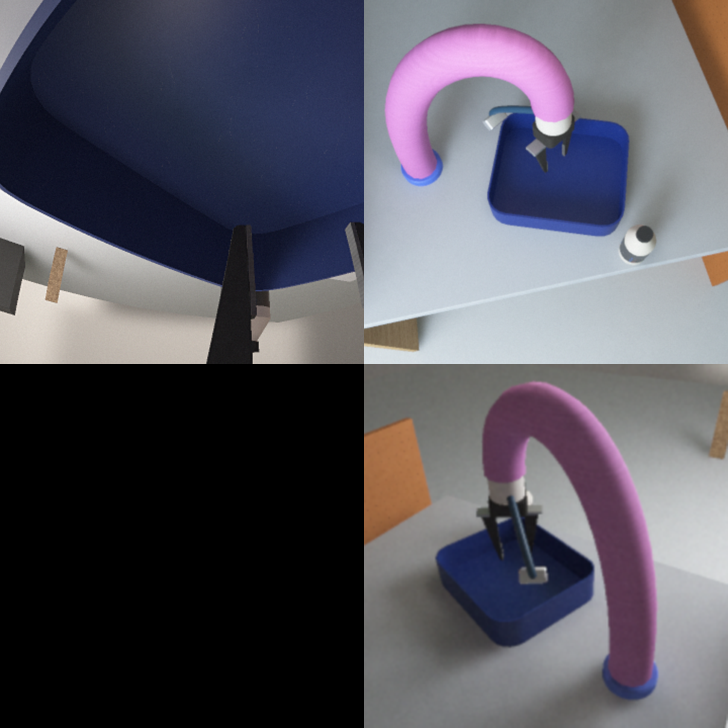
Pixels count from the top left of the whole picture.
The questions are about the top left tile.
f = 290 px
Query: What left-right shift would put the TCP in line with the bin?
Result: Roughly 1.0 cm to the left.
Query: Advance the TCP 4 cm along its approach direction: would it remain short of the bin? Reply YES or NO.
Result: YES
